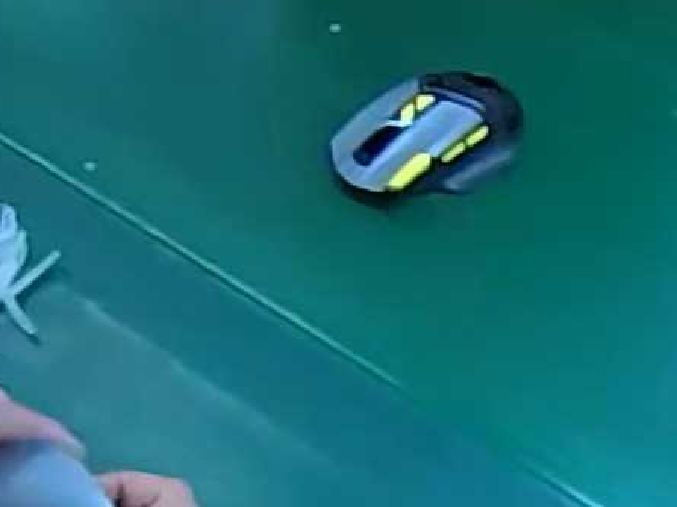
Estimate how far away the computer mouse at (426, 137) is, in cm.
64.9
